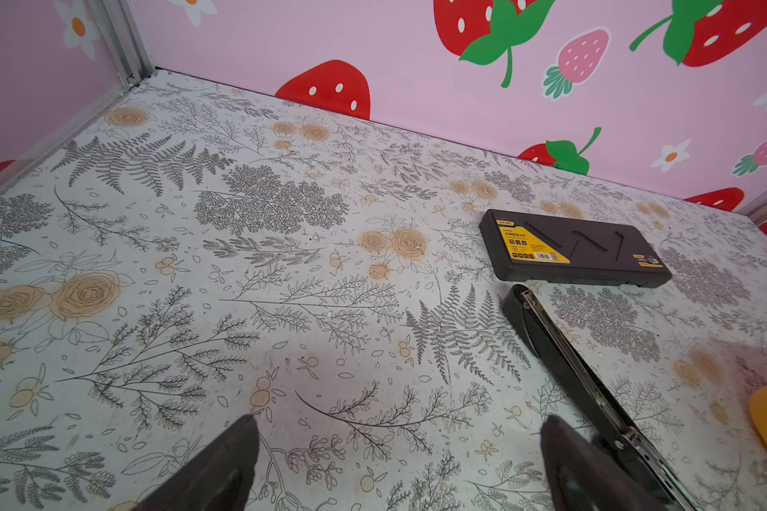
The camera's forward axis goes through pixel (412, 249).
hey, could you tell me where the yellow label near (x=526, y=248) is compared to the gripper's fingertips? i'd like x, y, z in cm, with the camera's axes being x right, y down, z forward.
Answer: (14.7, -6.9, 24.3)
